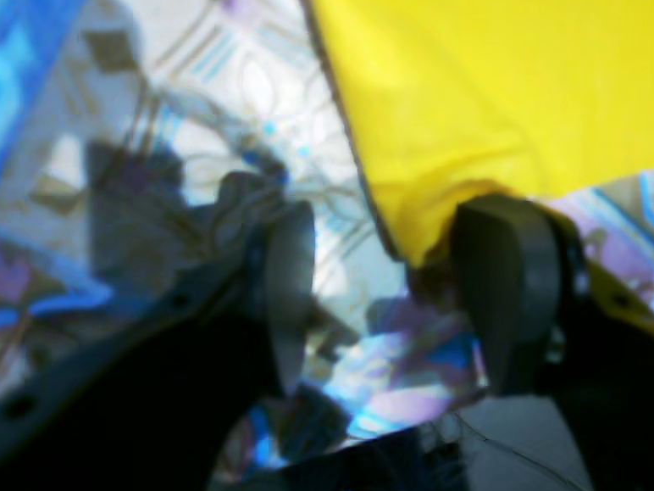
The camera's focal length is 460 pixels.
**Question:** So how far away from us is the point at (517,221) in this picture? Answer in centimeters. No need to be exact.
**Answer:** Close to 8 cm.

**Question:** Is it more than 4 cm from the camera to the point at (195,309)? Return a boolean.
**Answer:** true

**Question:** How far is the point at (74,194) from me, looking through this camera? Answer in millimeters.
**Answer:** It's 114 mm away.

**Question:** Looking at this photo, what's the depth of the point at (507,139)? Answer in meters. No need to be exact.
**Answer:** About 0.11 m from the camera.

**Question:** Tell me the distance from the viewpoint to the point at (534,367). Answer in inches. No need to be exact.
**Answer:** Approximately 3 in.

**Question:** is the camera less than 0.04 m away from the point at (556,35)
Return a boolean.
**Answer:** false

